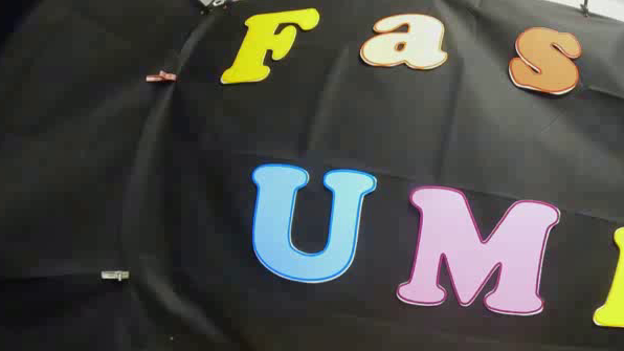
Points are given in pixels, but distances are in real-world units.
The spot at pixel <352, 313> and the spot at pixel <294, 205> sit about thirteen inches from each other.
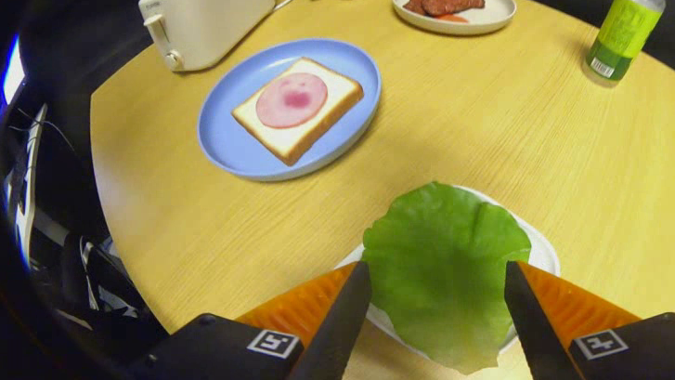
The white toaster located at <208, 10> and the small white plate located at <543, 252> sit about twenty inches from each other.
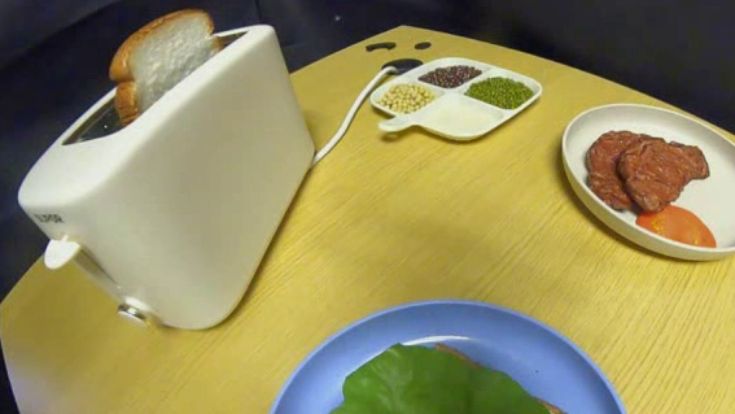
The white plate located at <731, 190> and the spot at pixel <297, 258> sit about fifteen inches from each other.
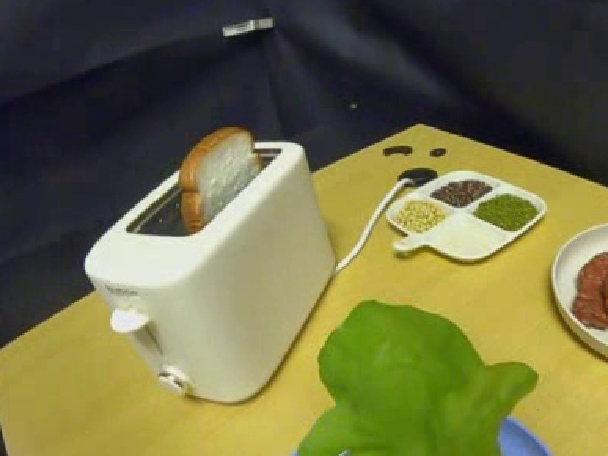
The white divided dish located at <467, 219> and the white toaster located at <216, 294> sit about thirteen inches from each other.
